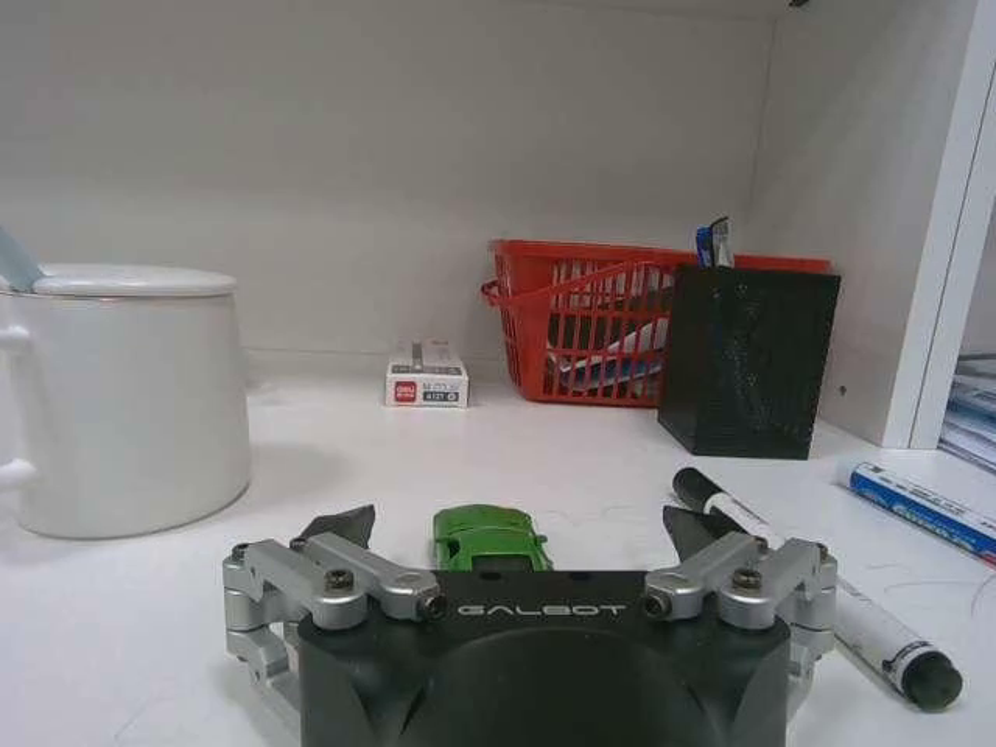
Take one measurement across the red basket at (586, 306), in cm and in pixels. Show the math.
Real size: about 11.4 cm
Opposite edges: (581, 402), (590, 245)
Size in pixels = sqrt((590 - 581)^2 + (402 - 245)^2) = 157 px
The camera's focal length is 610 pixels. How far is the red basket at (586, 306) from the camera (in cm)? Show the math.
Distance = focal length * real size / size in pixels = 610 * 11.4 / 157 = 44.3 cm
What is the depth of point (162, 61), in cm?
52.3
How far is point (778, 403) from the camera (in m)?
0.352
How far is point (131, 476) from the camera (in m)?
0.225
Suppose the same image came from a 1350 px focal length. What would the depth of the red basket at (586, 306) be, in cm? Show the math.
Distance = focal length * real size / size in pixels = 1350 * 11.4 / 157 = 98.0 cm
